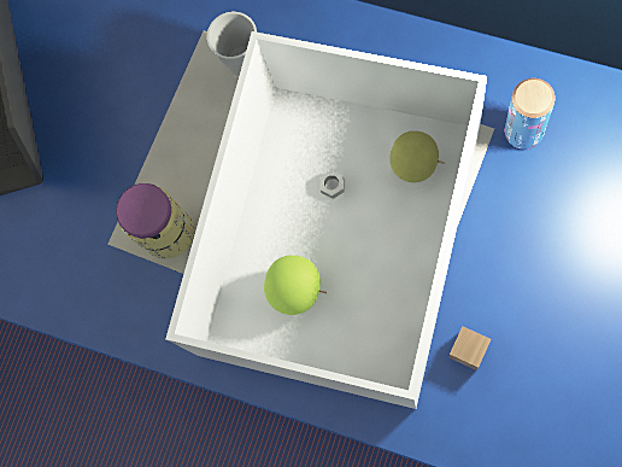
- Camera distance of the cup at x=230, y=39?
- 1.43 m.
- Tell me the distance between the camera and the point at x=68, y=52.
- 1.49 m.
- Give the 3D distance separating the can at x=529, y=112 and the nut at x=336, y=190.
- 0.28 m.
